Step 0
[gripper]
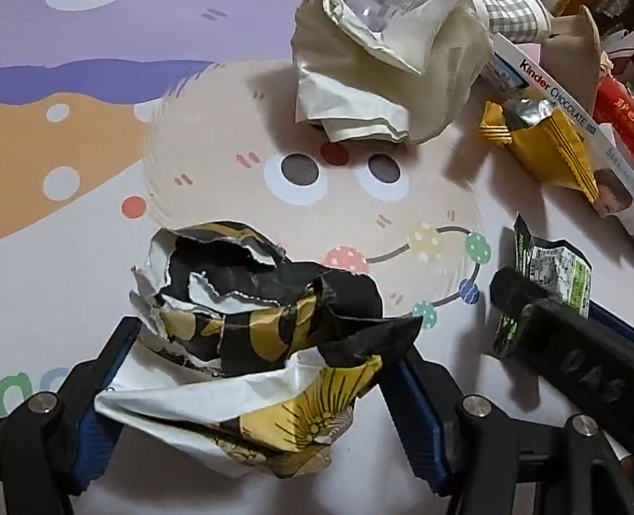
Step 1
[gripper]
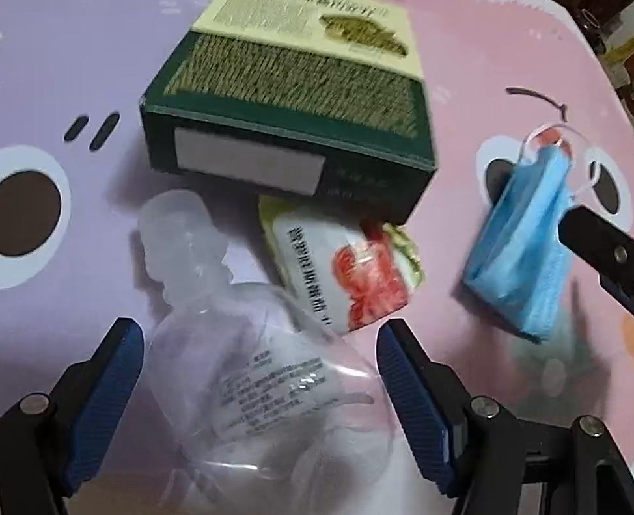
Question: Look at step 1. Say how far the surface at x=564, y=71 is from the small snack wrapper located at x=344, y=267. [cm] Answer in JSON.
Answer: {"result_cm": 28.5}

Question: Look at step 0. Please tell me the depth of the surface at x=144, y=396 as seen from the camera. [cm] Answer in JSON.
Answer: {"result_cm": 7.1}

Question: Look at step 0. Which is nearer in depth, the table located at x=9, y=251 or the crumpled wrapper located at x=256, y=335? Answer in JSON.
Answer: {"result": "crumpled wrapper"}

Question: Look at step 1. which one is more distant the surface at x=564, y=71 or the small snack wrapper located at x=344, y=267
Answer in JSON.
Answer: {"result": "surface at x=564, y=71"}

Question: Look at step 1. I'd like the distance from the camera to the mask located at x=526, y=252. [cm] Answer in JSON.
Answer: {"result_cm": 15.9}

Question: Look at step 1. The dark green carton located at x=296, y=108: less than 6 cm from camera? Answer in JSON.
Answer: {"result": false}

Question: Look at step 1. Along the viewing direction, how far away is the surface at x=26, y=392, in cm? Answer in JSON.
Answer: {"result_cm": 11.5}

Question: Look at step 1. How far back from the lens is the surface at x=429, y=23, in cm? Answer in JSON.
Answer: {"result_cm": 22.6}

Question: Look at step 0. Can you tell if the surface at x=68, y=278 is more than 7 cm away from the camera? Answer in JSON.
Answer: {"result": true}

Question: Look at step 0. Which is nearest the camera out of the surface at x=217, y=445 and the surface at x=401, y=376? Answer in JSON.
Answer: {"result": "surface at x=217, y=445"}

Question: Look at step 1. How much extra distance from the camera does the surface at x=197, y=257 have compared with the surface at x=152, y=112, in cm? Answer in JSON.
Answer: {"result_cm": 3.0}

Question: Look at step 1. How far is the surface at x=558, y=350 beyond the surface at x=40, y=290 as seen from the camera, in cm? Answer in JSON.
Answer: {"result_cm": 5.7}

